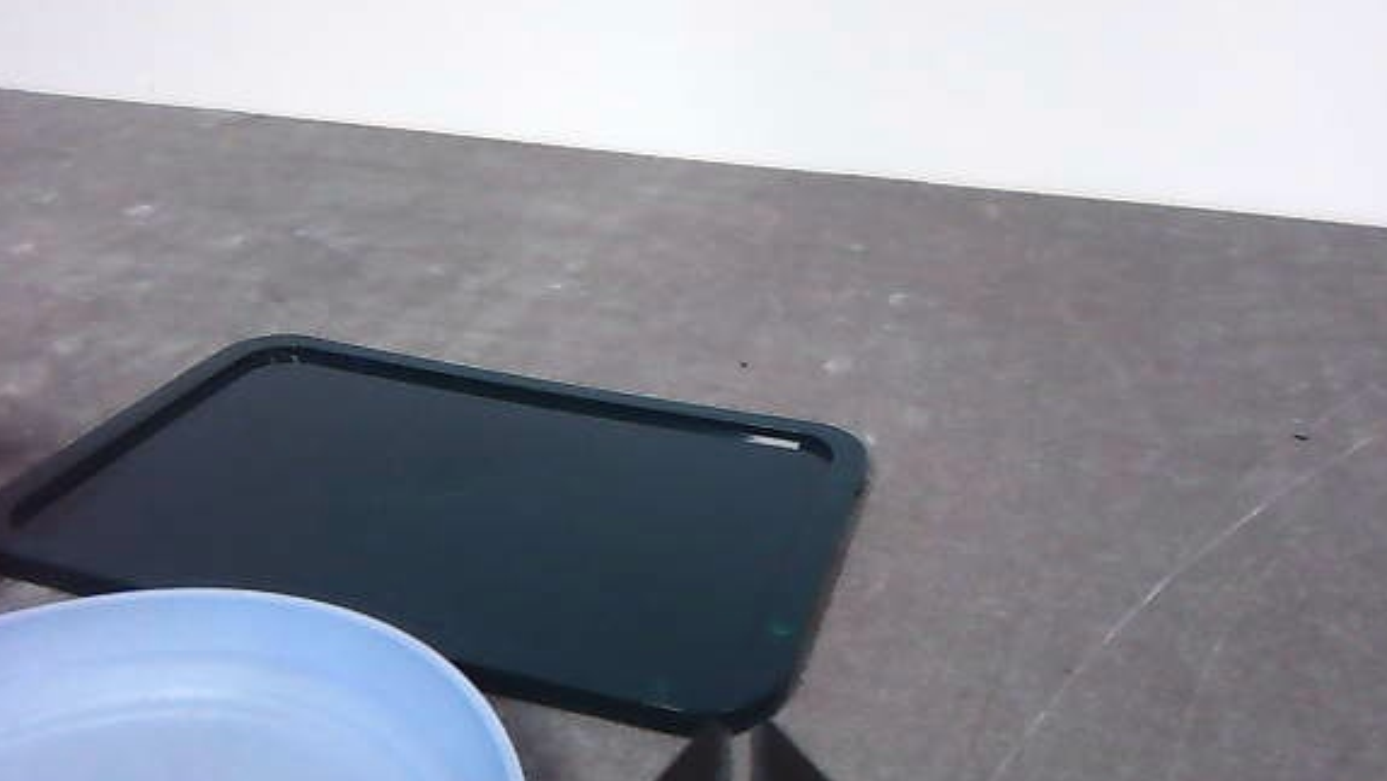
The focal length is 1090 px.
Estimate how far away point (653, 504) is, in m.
0.369
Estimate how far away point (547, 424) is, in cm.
41.3
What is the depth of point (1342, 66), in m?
0.620
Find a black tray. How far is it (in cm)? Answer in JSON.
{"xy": [610, 554], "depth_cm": 34.5}
